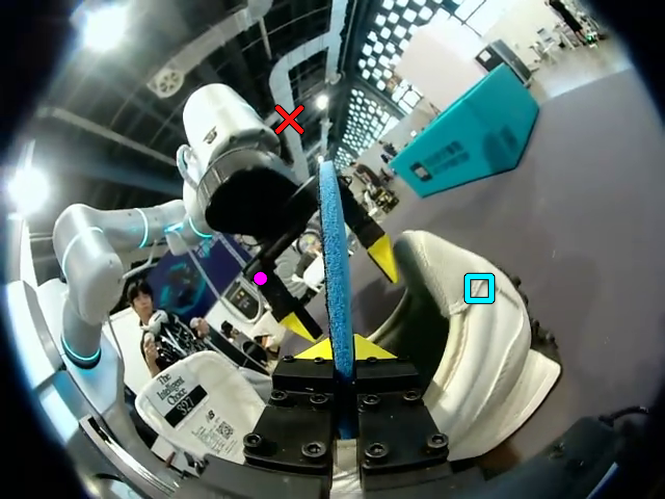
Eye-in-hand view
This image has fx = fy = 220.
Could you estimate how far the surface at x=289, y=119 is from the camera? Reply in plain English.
I'd say 577.7 cm.
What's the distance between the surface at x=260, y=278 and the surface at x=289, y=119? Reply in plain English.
About 727.4 cm apart.
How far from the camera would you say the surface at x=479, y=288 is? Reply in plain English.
The surface at x=479, y=288 sits about 7.6 cm away.
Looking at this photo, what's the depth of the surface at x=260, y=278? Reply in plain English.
It's about 20.1 cm away.
